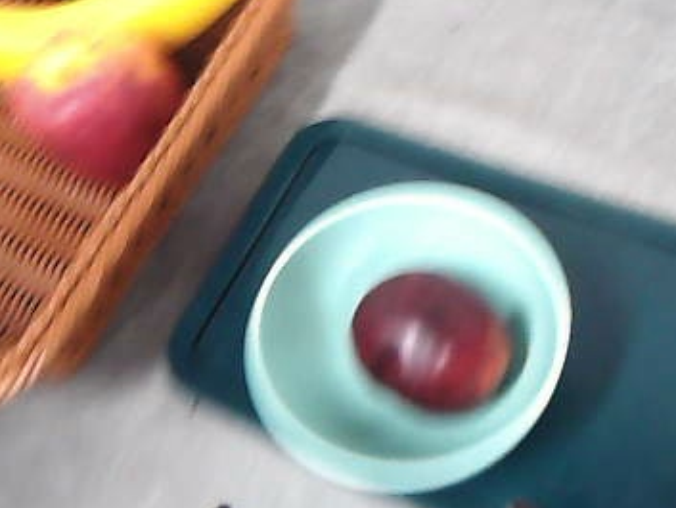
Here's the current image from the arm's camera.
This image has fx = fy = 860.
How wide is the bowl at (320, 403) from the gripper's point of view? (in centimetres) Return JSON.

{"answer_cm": 11.8}

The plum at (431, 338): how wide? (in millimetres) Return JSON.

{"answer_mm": 61}

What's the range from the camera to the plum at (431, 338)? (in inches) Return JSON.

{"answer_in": 12.3}

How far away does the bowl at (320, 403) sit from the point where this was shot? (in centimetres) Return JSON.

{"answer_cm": 34.4}

